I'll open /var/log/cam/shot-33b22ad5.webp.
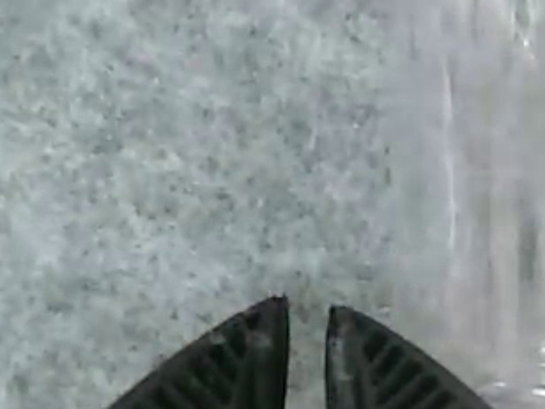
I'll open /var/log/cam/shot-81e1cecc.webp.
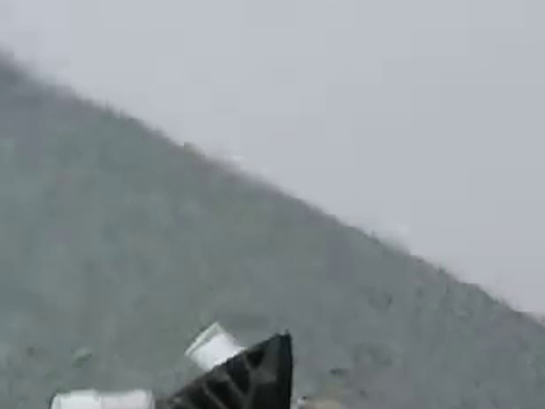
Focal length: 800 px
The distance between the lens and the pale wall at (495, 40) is 404 millimeters.
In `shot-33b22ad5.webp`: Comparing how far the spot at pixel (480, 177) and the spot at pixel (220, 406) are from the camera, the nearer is the spot at pixel (220, 406).
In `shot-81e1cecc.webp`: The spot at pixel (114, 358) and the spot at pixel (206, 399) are 326 millimeters apart.
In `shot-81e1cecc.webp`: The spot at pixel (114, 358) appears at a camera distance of 426 millimeters.
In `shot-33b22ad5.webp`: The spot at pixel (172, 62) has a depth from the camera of 140 millimeters.
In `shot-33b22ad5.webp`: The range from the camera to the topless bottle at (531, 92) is 137 millimeters.
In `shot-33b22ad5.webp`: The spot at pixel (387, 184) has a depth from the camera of 143 millimeters.
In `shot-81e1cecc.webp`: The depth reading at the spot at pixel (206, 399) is 113 millimeters.
